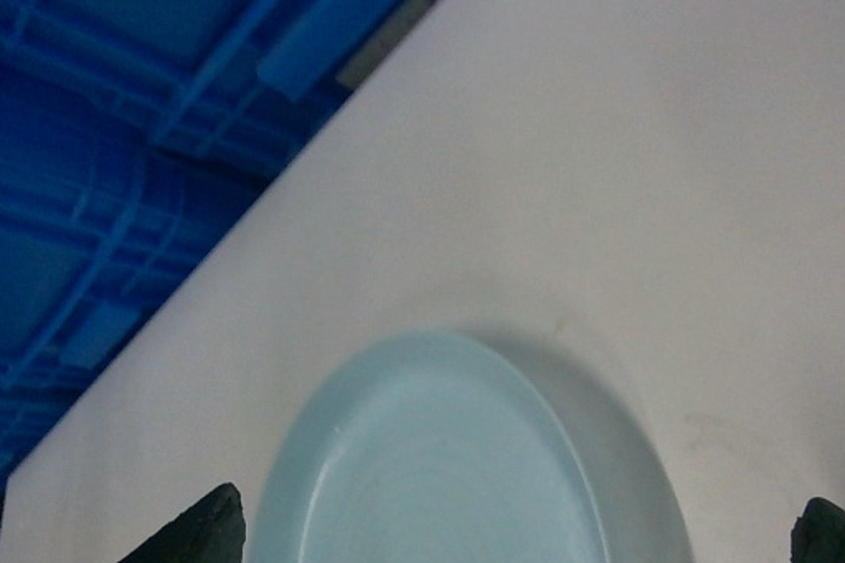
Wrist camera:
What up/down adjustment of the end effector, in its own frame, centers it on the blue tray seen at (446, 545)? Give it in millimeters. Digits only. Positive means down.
99
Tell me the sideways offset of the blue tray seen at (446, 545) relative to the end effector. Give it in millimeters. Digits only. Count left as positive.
14
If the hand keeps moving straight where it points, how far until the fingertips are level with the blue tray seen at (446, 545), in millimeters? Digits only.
89
